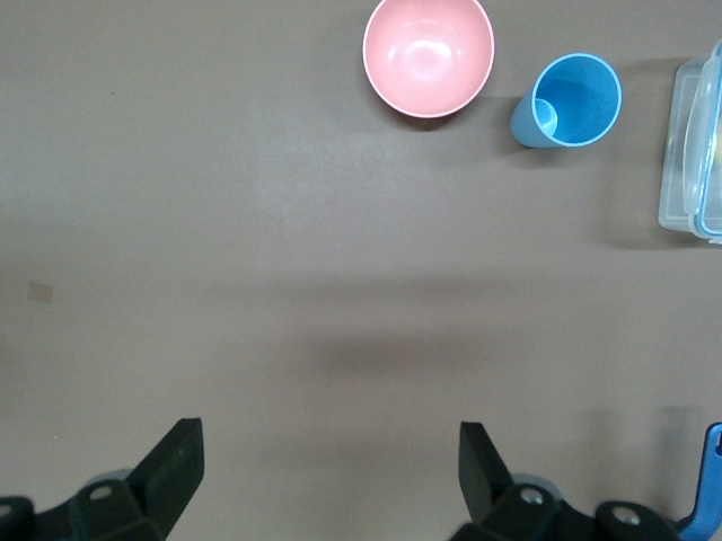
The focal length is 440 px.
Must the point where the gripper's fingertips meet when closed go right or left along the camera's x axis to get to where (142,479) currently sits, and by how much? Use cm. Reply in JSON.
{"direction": "left", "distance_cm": 4.7}

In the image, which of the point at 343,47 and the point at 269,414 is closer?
the point at 343,47

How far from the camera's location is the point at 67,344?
55.2cm

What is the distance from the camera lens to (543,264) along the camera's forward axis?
0.531 meters

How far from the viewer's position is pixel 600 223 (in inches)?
20.62

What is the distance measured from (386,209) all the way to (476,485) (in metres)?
0.422

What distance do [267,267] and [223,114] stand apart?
0.188m

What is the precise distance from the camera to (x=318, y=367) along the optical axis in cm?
55.3

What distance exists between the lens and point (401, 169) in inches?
20.35

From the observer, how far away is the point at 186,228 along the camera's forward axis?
529mm

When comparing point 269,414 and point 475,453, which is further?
point 269,414

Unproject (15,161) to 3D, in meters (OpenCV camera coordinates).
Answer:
(-0.419, -0.133, 0.520)

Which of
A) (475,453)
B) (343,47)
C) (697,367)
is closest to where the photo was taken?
(475,453)

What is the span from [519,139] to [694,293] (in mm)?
295

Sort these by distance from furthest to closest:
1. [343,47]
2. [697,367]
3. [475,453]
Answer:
1. [697,367]
2. [343,47]
3. [475,453]

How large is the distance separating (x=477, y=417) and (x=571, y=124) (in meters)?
0.369

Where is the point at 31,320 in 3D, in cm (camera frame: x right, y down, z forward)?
(-42.2, 6.1, 54.8)

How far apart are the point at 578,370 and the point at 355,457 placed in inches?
12.06

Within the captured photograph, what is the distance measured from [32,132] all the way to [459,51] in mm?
508

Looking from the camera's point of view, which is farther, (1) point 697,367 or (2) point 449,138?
(1) point 697,367

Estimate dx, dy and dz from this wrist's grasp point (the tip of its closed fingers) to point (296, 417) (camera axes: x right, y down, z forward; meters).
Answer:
(-0.077, 0.128, 0.399)

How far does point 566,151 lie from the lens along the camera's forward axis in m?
0.512

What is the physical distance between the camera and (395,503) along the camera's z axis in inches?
22.79

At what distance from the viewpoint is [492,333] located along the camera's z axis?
544 mm

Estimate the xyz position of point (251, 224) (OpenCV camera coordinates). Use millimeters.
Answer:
(-136, -57, 528)

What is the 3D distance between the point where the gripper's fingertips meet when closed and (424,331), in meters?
0.391

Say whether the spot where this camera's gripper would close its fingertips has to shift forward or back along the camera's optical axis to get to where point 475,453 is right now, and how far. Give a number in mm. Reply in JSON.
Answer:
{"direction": "back", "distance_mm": 38}
